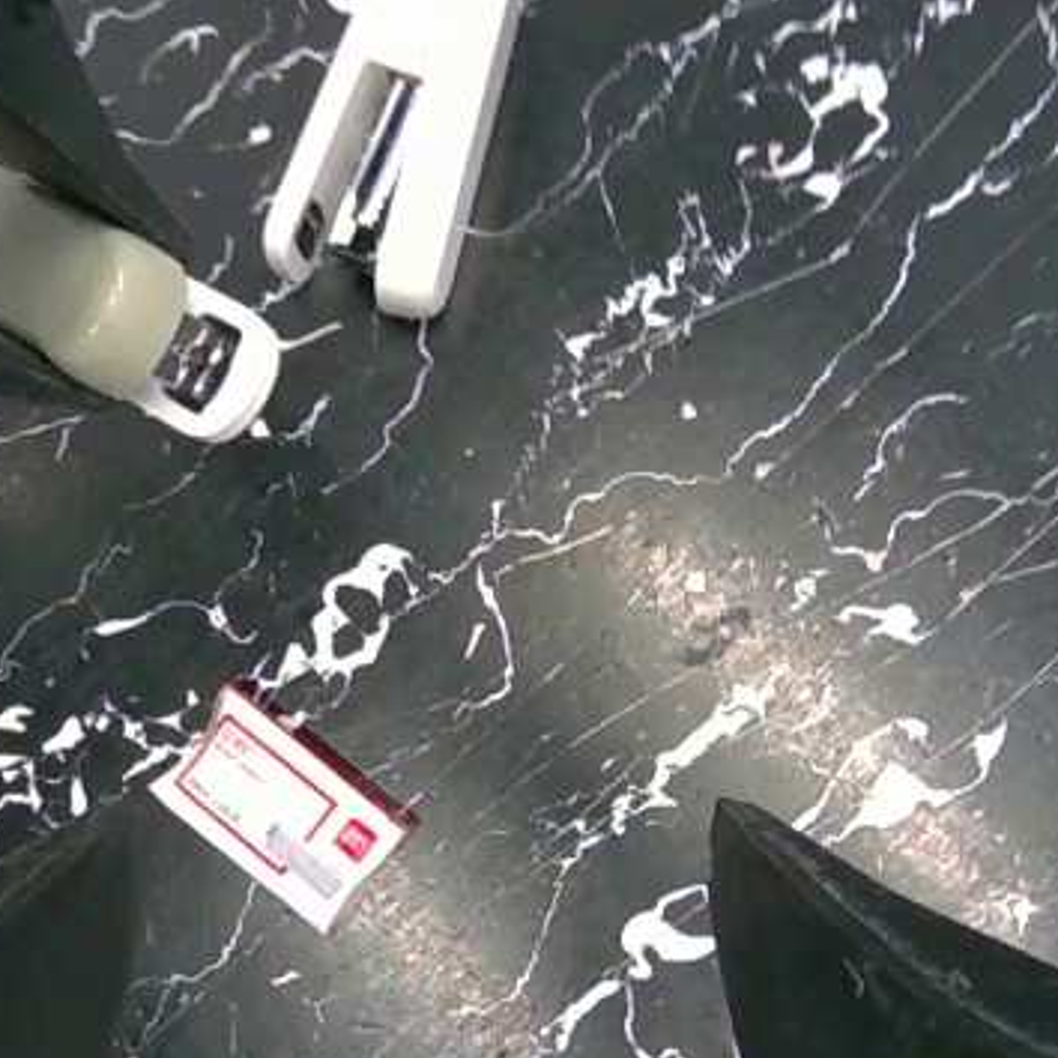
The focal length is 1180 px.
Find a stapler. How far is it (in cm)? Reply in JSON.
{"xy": [384, 171], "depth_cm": 32.5}
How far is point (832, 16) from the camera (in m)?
0.331
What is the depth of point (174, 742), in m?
0.355
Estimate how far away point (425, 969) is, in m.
0.341
